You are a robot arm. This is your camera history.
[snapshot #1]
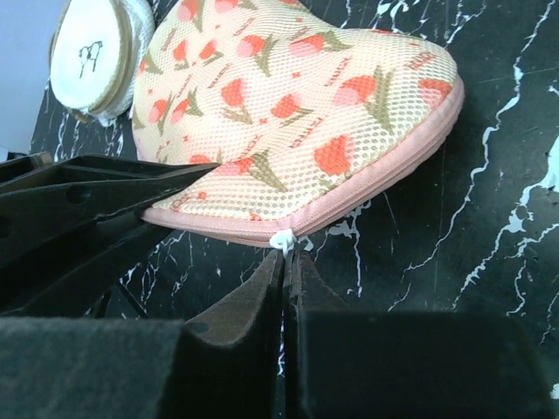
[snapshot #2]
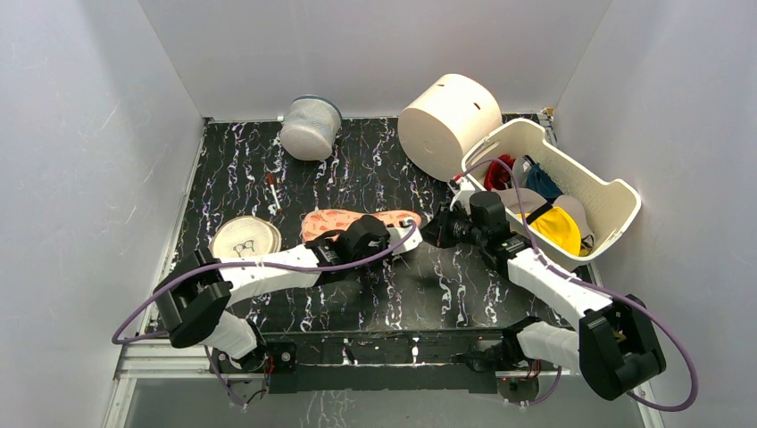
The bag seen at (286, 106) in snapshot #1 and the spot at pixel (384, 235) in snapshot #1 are 10.4 cm apart.
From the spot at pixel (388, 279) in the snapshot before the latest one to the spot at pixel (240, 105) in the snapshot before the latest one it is 14.6 cm.
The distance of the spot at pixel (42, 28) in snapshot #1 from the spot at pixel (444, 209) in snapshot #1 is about 69.5 cm.
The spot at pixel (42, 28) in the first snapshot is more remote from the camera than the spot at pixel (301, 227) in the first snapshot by 48.4 cm.
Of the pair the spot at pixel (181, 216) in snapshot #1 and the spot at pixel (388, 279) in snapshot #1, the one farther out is the spot at pixel (388, 279) in snapshot #1.
